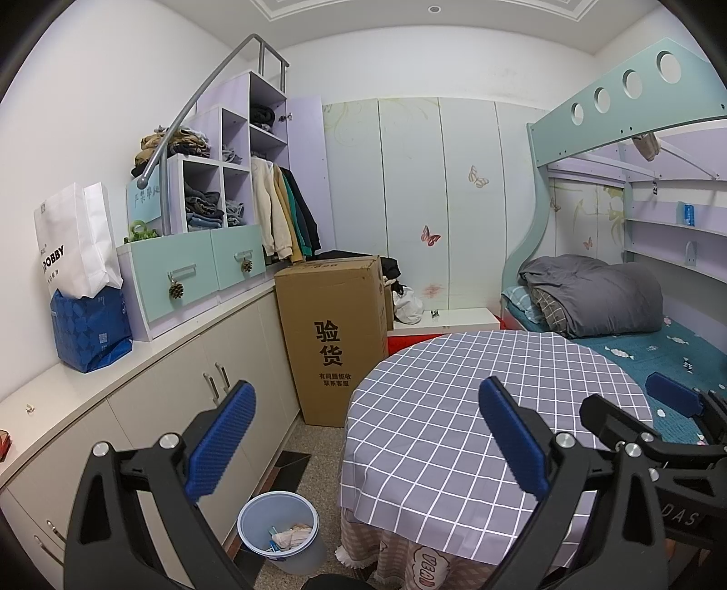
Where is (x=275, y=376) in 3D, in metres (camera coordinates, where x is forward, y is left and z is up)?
(1.194, 0.409, -0.332)

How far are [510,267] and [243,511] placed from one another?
6.322ft

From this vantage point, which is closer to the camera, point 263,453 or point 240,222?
point 263,453

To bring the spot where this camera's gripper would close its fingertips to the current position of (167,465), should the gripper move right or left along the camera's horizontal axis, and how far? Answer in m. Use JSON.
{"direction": "left", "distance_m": 0.055}

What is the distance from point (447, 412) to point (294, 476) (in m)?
0.98

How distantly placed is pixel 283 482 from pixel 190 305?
839 mm

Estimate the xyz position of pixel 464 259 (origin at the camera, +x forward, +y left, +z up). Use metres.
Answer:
(1.742, -0.648, 0.286)

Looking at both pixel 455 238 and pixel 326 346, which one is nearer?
pixel 326 346

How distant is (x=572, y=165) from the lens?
4.448ft

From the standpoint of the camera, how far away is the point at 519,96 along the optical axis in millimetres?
1332

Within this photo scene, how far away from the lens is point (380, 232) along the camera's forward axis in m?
1.77

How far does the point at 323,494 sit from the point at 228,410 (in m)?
1.15

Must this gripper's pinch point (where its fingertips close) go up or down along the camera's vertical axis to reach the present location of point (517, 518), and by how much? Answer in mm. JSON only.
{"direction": "down", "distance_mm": 198}

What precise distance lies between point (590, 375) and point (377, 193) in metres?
1.59

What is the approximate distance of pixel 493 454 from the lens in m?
0.31

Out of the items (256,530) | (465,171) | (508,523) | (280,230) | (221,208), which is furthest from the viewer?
(465,171)

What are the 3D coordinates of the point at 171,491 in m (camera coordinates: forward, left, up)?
(0.046, 0.049, -0.048)

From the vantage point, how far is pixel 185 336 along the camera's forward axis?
0.67 meters

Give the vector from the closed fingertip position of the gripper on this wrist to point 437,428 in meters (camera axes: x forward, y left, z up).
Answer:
(0.248, -0.108, -0.153)

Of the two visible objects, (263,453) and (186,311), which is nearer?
(186,311)

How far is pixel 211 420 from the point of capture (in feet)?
0.26

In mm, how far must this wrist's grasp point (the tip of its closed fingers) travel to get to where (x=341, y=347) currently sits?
1124

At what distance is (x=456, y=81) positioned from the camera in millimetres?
1385

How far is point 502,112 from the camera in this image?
1399mm

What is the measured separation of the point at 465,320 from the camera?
63.56 inches

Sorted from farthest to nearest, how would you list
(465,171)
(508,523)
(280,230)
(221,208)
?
(465,171) → (280,230) → (221,208) → (508,523)

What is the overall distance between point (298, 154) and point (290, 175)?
23.1 centimetres
